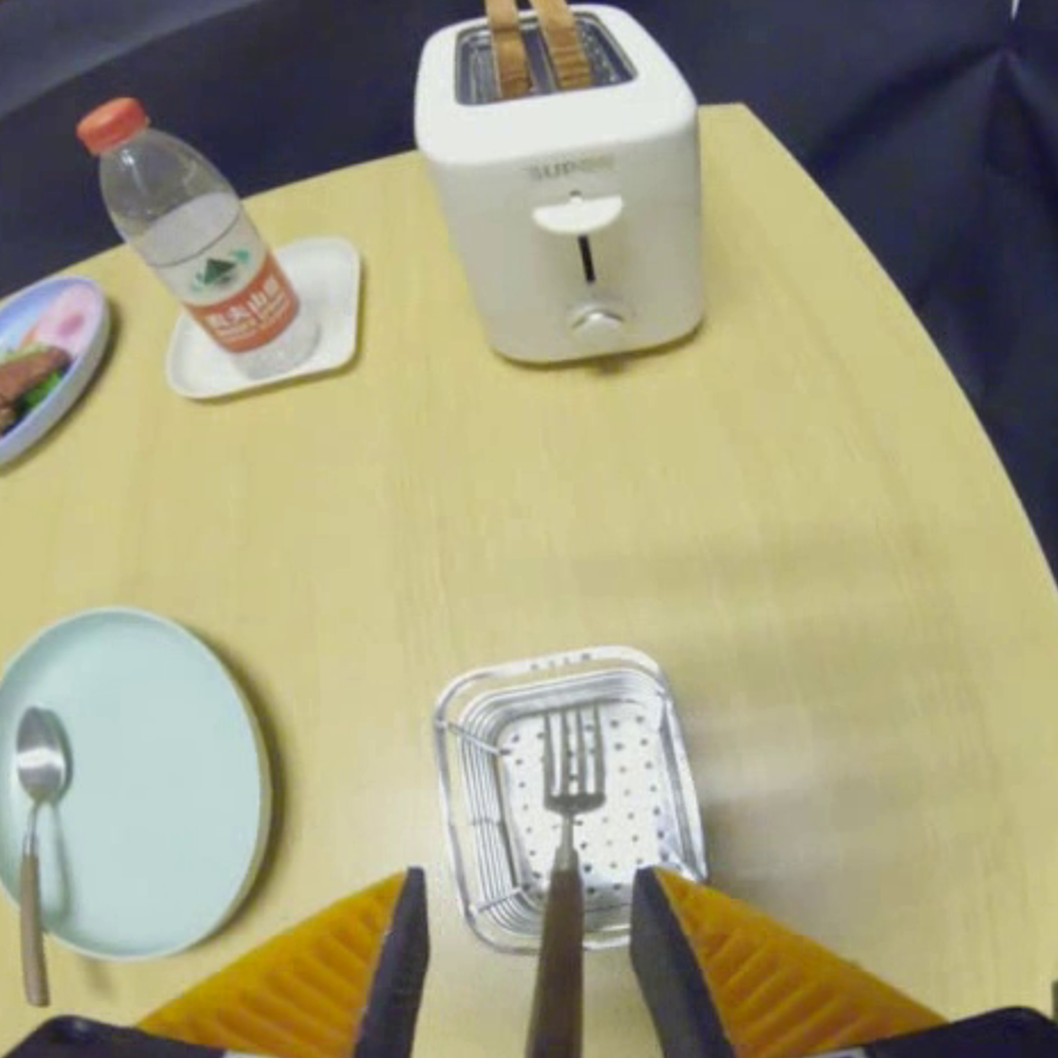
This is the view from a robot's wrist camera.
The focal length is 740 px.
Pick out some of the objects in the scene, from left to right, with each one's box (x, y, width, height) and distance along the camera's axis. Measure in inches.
1. spoon with wooden handle: [16, 705, 55, 303], 12.9 in
2. plastic water bottle: [77, 98, 242, 282], 10.8 in
3. white square tray: [166, 237, 196, 163], 17.8 in
4. white toaster: [414, 5, 289, 357], 10.6 in
5. silver metal basket: [435, 646, 270, 307], 11.5 in

